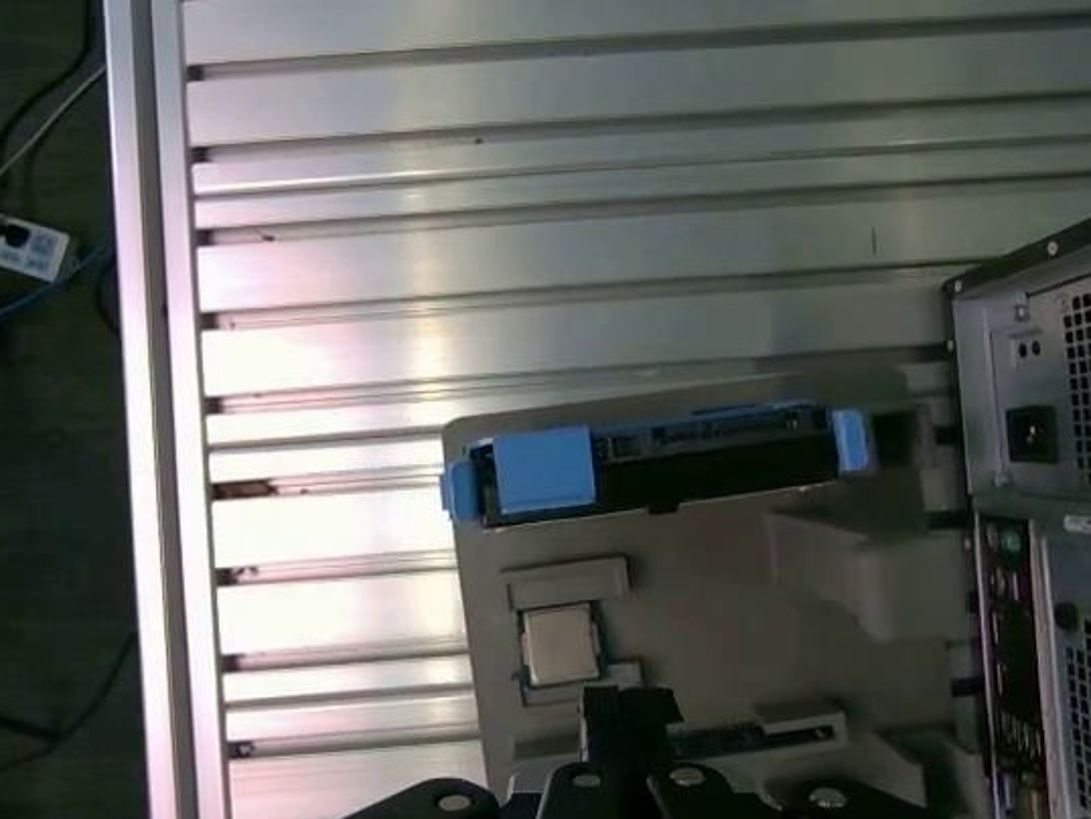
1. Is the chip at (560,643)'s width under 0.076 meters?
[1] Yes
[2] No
1
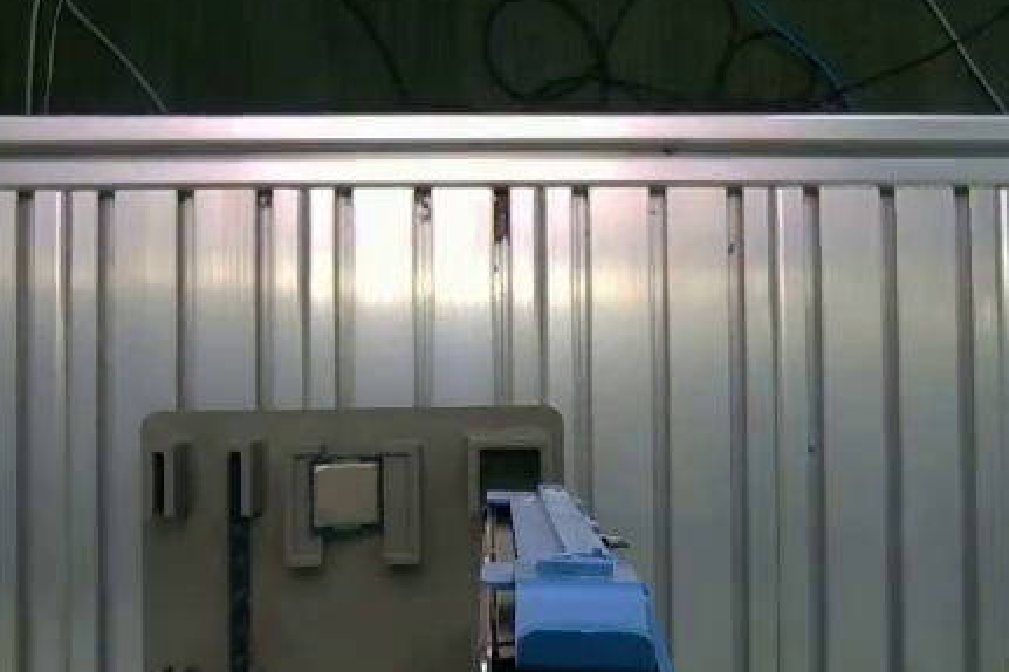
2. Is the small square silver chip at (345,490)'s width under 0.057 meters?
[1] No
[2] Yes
2
